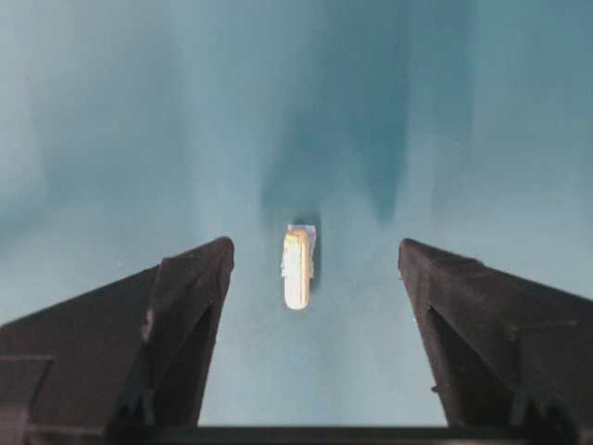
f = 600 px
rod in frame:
yes
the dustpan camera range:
no dustpan in view
